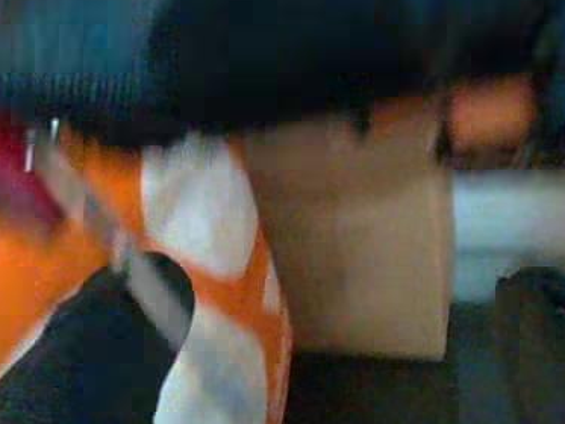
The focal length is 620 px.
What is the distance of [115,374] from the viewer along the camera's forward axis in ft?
0.25

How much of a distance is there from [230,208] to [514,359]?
27.3 centimetres

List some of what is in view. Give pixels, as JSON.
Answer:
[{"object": "metal key", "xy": [120, 250]}]

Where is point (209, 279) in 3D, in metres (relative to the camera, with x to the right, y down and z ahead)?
(-0.039, 0.037, 0.327)

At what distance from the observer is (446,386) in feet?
1.53

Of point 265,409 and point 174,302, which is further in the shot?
point 265,409

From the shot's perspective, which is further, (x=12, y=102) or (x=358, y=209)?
(x=358, y=209)

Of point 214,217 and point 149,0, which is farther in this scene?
point 214,217

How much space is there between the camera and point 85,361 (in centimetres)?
7.1

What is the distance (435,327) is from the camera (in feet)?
1.60

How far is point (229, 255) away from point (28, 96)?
0.941 feet

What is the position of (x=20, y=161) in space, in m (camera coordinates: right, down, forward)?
(-0.028, -0.005, 0.067)

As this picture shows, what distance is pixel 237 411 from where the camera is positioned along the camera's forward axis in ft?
1.10

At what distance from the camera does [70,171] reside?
0.07 metres

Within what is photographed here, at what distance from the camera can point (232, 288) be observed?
0.35 meters

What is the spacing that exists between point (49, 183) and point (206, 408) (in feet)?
0.86

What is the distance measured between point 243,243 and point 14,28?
1.000 ft

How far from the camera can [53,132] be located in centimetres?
6.8
